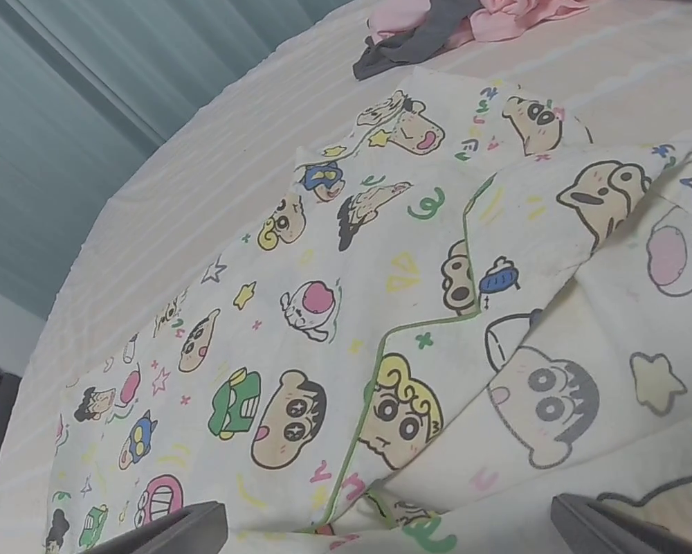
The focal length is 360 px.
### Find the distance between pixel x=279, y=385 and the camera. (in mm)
198mm

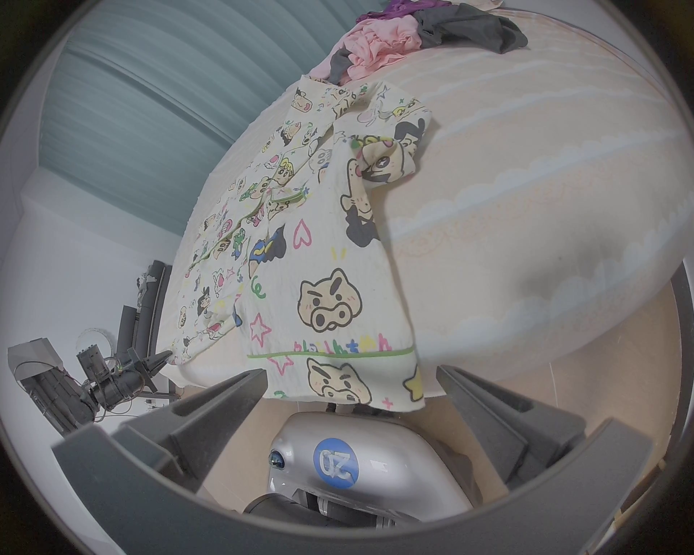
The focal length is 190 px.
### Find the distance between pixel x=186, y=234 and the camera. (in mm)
809mm

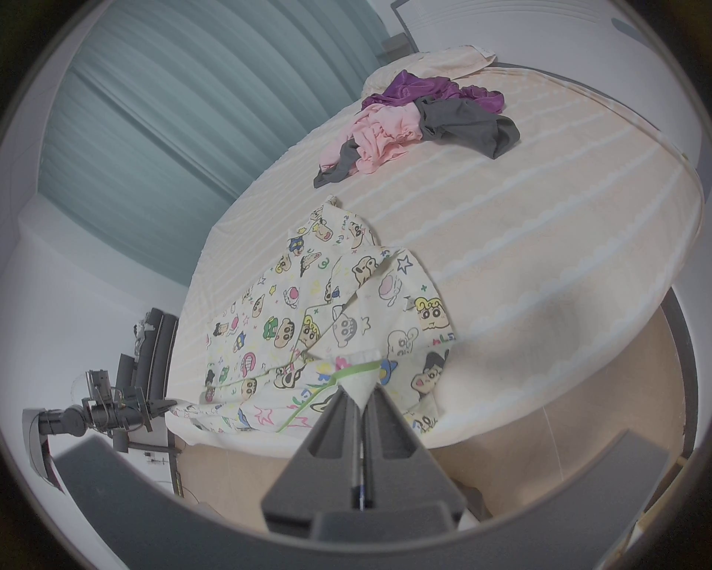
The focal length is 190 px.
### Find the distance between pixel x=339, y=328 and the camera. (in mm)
265mm

